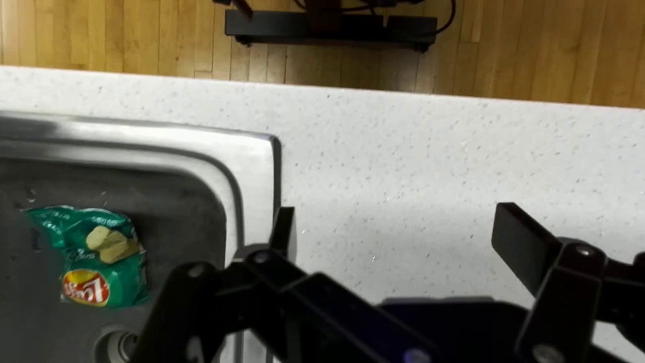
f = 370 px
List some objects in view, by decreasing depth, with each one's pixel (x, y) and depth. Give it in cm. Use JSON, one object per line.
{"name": "black metal stand base", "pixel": [415, 33], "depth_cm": 105.3}
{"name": "stainless steel sink", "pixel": [189, 193], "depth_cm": 45.7}
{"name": "green chip bag", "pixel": [104, 257], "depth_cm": 43.1}

